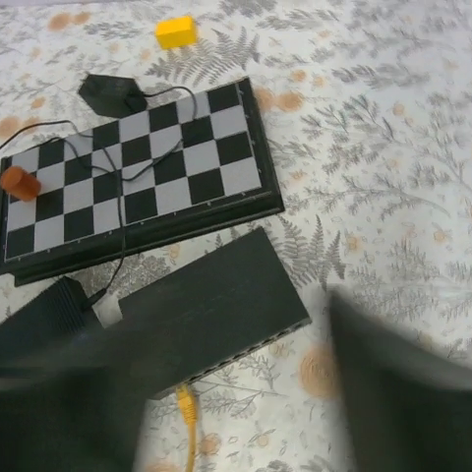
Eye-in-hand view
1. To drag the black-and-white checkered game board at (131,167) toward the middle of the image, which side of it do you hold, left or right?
Right.
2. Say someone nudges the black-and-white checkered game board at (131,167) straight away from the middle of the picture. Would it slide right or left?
Left.
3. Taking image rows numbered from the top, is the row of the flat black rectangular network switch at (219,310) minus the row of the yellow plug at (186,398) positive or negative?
Negative.
